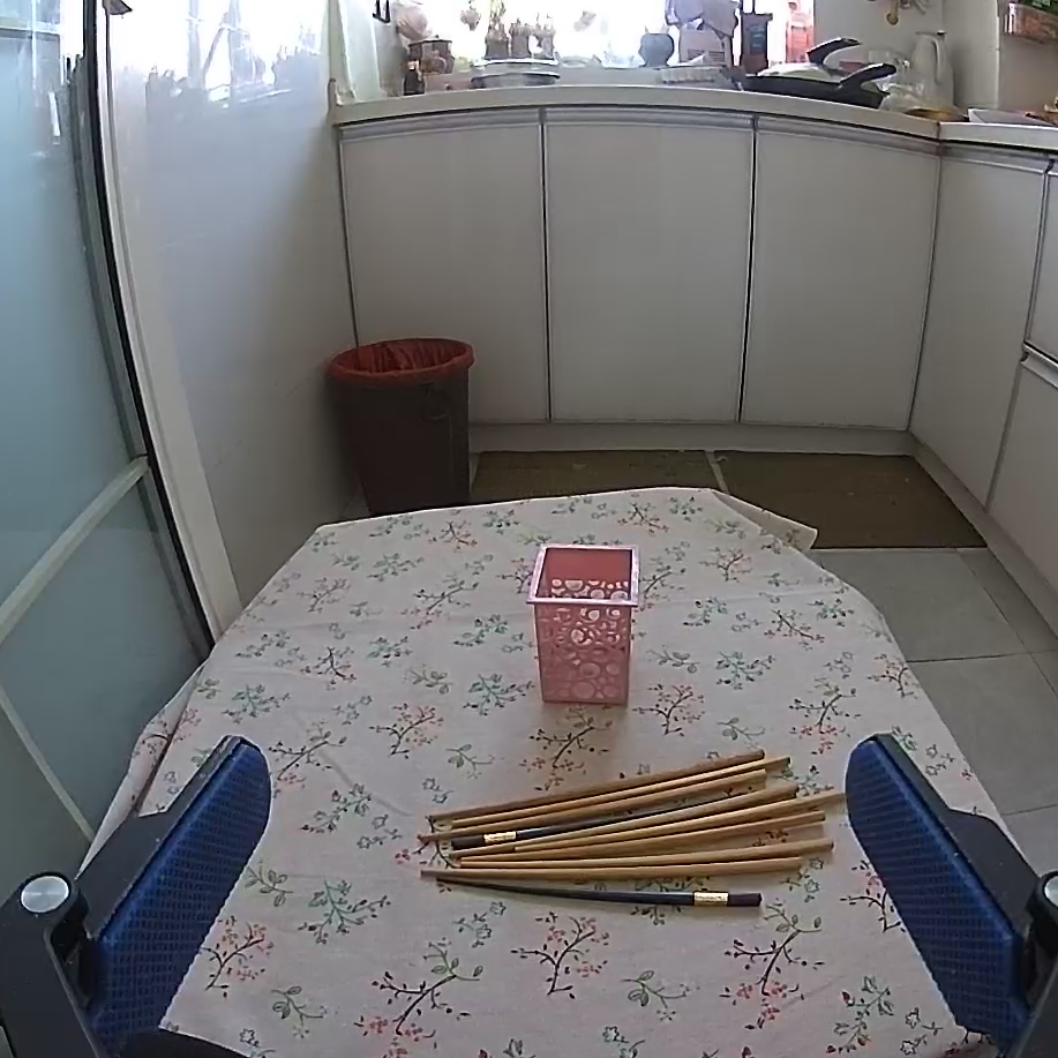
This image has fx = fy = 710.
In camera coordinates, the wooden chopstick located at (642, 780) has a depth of 47 centimetres.
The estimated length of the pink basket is 12 centimetres.
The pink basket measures 7 centimetres across.
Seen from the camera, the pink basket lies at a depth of 49 centimetres.
